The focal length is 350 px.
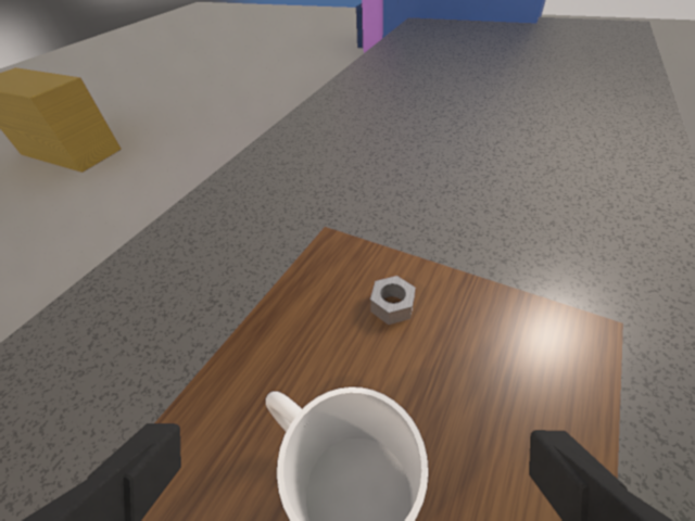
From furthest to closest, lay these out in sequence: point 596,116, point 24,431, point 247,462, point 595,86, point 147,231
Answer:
point 595,86
point 596,116
point 147,231
point 24,431
point 247,462

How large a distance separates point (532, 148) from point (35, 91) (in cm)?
217.3

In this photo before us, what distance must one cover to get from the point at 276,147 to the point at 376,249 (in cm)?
29.1

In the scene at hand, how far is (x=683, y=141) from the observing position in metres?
0.521

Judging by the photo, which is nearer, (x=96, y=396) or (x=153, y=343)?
(x=96, y=396)

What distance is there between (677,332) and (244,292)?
1.321 feet

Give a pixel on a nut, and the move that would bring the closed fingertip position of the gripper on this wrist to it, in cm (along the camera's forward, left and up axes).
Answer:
[395,291], offset (24.7, -4.6, 2.5)

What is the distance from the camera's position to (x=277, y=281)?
1.246 feet

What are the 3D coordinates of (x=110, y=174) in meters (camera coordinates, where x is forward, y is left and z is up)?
(1.880, 1.258, 0.458)

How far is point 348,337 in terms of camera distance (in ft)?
1.075

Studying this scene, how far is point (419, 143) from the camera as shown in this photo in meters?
0.563

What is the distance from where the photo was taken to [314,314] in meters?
0.348

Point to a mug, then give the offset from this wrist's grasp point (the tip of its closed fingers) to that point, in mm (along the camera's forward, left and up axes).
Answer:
(349, 458), offset (151, 1, -87)

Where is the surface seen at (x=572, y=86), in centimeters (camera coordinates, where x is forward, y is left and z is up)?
(67.7, -43.0, 33.2)

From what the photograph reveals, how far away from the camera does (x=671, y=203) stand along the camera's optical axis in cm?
42.8

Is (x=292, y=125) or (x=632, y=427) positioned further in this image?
(x=292, y=125)

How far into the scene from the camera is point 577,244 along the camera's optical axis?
0.391 m

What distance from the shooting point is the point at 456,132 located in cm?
57.9

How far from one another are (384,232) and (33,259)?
1.677 m
